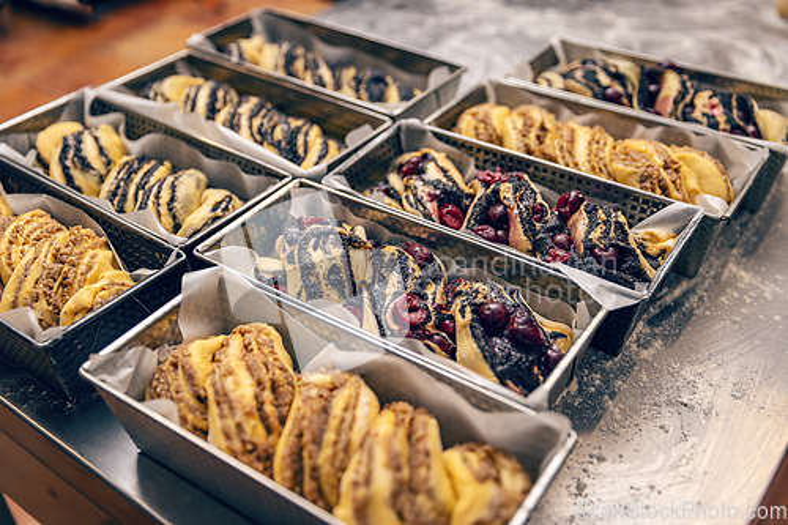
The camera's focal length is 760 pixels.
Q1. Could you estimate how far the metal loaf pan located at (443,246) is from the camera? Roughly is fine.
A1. Seen from the camera, the metal loaf pan located at (443,246) lies at a depth of 22 inches.

